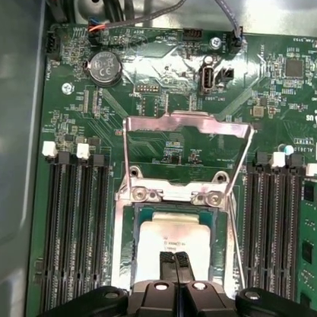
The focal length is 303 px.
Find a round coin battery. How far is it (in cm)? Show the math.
Location: (105, 67)
Edges: (94, 54), (116, 83)
Size in pixels = sqrt((116 - 94)^2 + (83 - 54)^2) = 36 px
Real size ≈ 2.3 cm
Distance from the camera = focal length * real size / size in pixels = 303 * 2.3 / 36 = 19.4 cm
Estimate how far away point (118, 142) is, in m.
0.194
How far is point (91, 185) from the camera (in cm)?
18.9
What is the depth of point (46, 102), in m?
0.196
